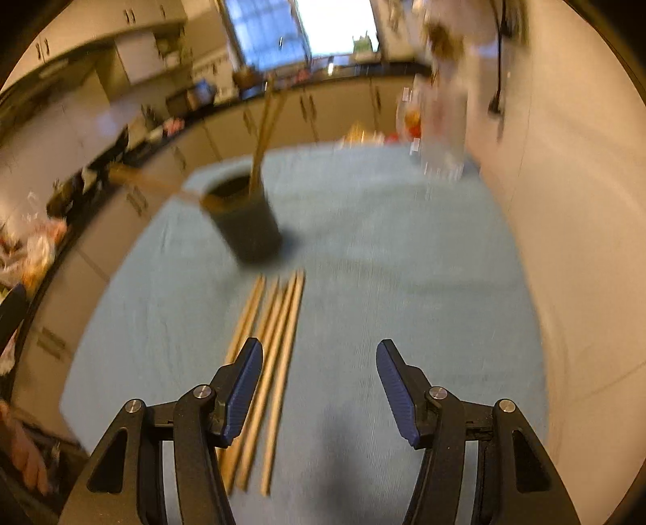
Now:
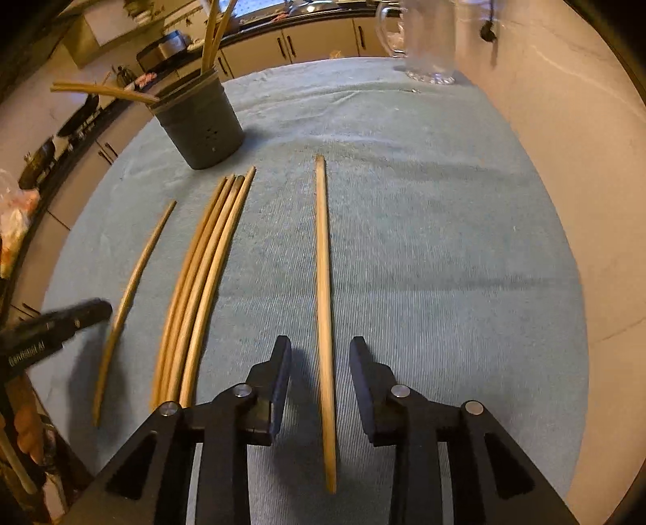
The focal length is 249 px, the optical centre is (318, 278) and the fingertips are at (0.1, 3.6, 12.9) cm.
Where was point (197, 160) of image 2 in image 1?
[240, 255]
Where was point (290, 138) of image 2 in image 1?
[322, 248]
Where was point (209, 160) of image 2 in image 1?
[251, 257]
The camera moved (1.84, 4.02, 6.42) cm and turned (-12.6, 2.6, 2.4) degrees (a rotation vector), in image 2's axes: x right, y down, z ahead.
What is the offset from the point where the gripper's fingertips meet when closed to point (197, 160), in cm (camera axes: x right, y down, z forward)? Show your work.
Same point in image 1: (240, 255)
Lens distortion: too large to triangulate
Estimated depth ≈ 22.2 cm
Right of the camera ≈ -13.0 cm
Down from the camera ≈ -12.6 cm
Offset = (right, down, depth) - fingertips = (-13.0, -12.6, 22.2) - (0.1, 3.6, 12.9) = (-13.1, -16.2, 9.3) cm
Between the fingers? no
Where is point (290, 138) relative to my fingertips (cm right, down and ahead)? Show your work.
Same point in image 1: (322, 248)
Lens distortion: too large to triangulate
Estimated depth ≈ 22.3 cm
Right of the camera ≈ -2.9 cm
Down from the camera ≈ -14.3 cm
Offset = (right, down, depth) - fingertips = (-2.9, -14.3, 22.3) - (0.1, 3.6, 12.9) = (-3.0, -17.9, 9.4) cm
Between the fingers? no
